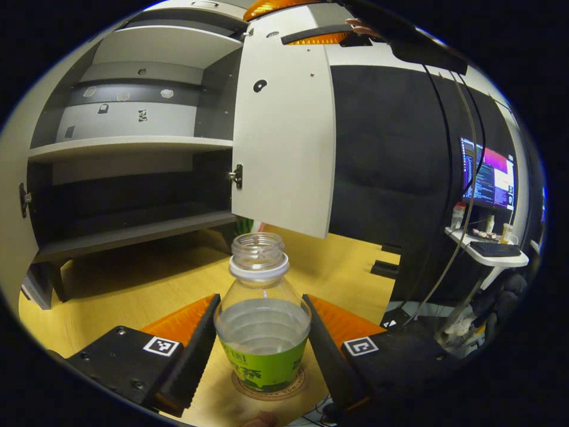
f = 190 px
Prompt: From this vantage point, how far off is point (355, 196)?
[A] 1214 millimeters
[B] 751 millimeters
Response: A

Prompt: Q: distance between point (355, 196) and point (231, 84)?
[A] 447 millimeters
[B] 688 millimeters
[C] 1060 millimeters
[D] 291 millimeters
Response: C

Prompt: Point (382, 209) is how far from the camera?
[A] 638 millimeters
[B] 1134 millimeters
Response: B

Prompt: Need depth of point (413, 226) from the camera.
[A] 1005 millimeters
[B] 538 millimeters
[C] 288 millimeters
Response: A

Prompt: At what distance from the camera does point (231, 84) appear?
[A] 271 millimeters
[B] 183 millimeters
[C] 124 millimeters
[D] 401 millimeters
Response: D

Prompt: In this image, is point (395, 240) over 500 millimeters away from the camera?
[A] No
[B] Yes
Response: B

